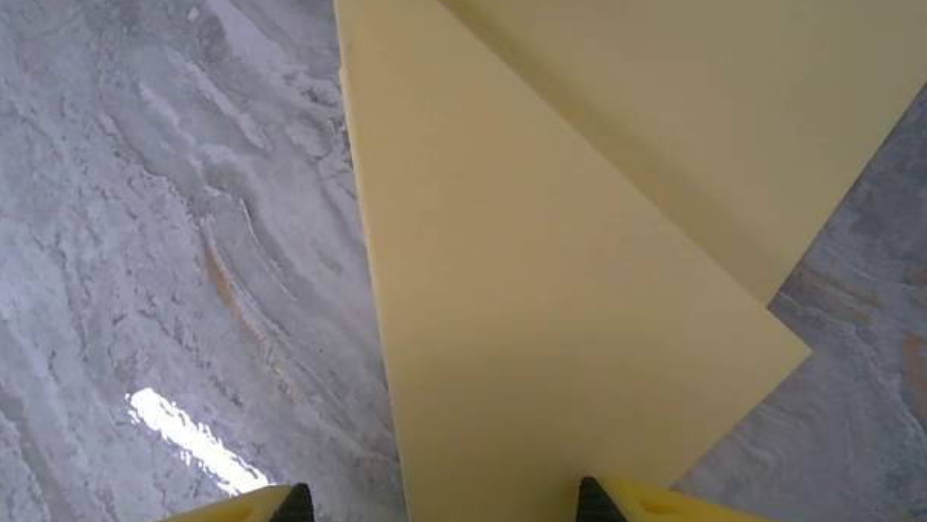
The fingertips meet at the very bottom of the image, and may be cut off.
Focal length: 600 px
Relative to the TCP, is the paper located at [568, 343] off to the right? yep
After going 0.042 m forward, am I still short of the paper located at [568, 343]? nope
